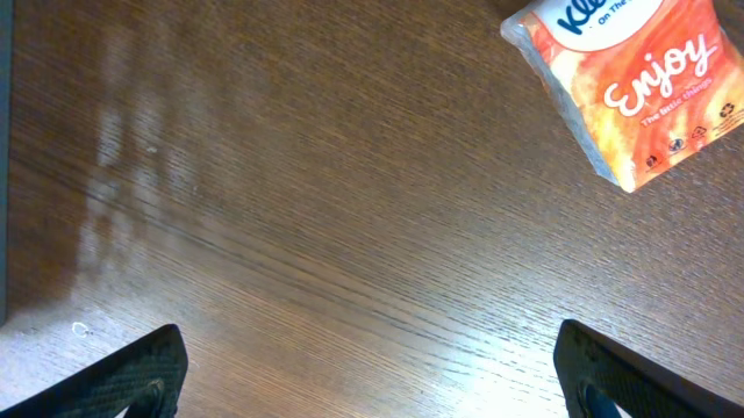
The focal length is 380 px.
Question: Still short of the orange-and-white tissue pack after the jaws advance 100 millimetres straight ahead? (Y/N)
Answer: N.

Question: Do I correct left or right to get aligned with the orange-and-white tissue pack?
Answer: Right.

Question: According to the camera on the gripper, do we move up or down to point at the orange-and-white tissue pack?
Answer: Up.

